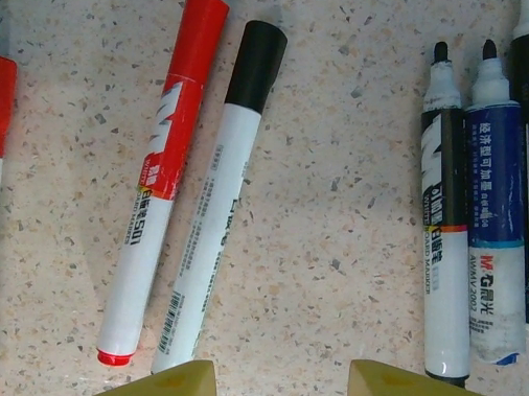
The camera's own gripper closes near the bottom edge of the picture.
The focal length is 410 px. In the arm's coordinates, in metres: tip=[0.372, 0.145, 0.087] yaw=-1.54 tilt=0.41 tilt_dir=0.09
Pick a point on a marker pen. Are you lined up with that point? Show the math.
Marker pen: pixel (263, 42)
Where the gripper would land: (285, 304)
Gap right in the image ≈ -0.006 m
Gap up in the image ≈ 0.099 m
Image right, in the arm's axes = (cos(yaw), sin(yaw)) = (cos(-1.54), sin(-1.54)) = (0.031, -1.000)
Image up, in the arm's axes = (-sin(yaw), cos(yaw)) = (1.000, 0.031)
Move = gap right × image right + gap up × image up = -0.006 × (0.031, -1.000) + 0.099 × (1.000, 0.031) = (0.099, 0.009) m
Goal = tip + move = (0.372, 0.145) + (0.099, 0.009) = (0.471, 0.154) m
Distance to move = √(0.099² + 0.009²) = 0.099 m
Lined up (within 0.02 m)? 0.099 ≥ 0.02, so no
